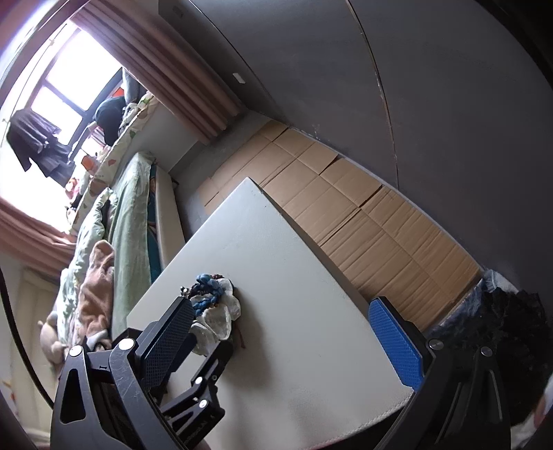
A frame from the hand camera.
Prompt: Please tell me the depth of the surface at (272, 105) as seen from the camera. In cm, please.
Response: Roughly 102.0 cm.

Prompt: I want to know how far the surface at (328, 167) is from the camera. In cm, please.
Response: Roughly 84.2 cm.

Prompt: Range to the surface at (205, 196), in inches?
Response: Roughly 48.9 in.

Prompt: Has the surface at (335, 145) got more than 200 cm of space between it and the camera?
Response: No.

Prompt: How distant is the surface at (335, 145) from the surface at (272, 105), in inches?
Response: Roughly 19.0 in.

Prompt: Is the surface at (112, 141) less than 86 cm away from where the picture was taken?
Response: No.

